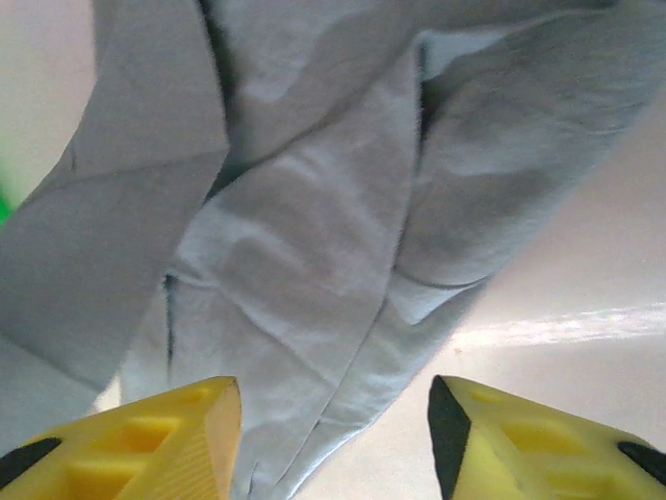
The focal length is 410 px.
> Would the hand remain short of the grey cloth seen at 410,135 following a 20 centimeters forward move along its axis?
no
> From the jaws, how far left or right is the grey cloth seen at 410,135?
That's 0.025 meters right.
